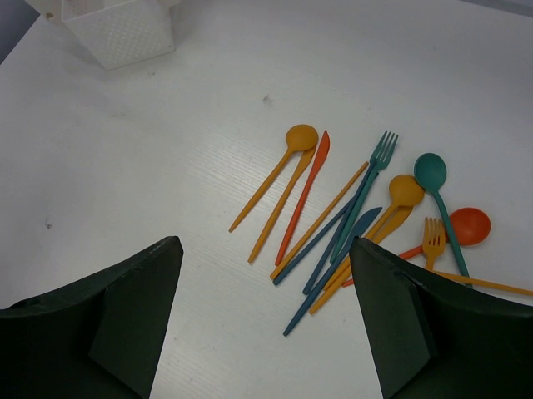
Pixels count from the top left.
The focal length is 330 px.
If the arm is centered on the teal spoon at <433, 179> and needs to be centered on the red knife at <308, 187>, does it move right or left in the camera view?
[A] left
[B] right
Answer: A
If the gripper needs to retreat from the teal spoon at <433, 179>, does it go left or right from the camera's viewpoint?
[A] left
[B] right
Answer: A
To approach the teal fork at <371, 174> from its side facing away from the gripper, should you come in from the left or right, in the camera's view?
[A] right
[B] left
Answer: A
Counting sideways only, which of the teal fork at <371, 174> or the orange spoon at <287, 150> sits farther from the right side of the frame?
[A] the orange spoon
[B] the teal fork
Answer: A
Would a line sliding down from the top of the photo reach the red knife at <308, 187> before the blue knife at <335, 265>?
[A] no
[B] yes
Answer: B
